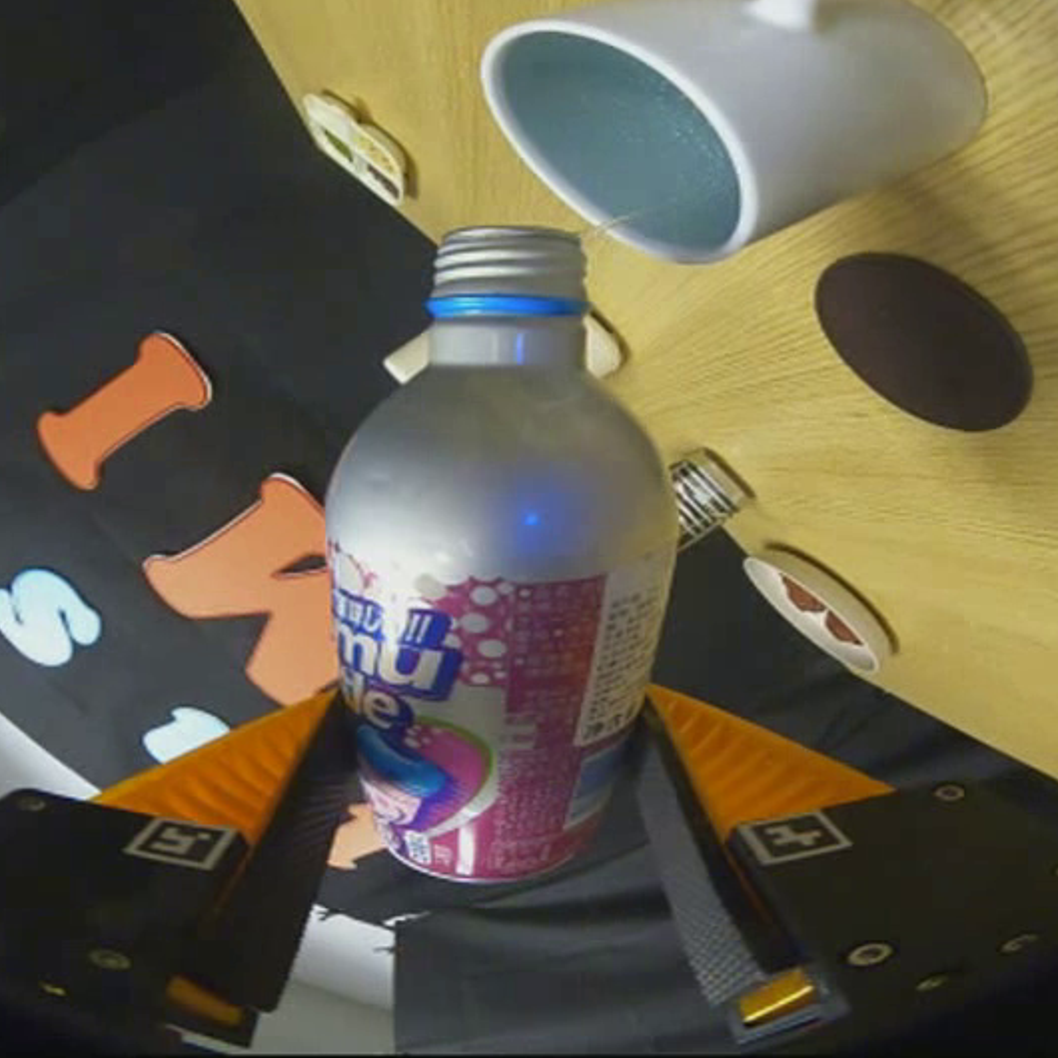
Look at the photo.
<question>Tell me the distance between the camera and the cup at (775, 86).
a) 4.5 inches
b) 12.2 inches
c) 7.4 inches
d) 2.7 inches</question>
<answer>d</answer>
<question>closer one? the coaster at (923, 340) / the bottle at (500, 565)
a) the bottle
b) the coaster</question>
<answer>a</answer>
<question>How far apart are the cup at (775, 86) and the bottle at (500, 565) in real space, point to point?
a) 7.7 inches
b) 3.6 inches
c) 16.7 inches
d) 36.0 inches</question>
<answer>b</answer>
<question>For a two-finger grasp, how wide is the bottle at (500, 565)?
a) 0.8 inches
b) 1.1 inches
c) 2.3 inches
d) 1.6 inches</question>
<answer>c</answer>
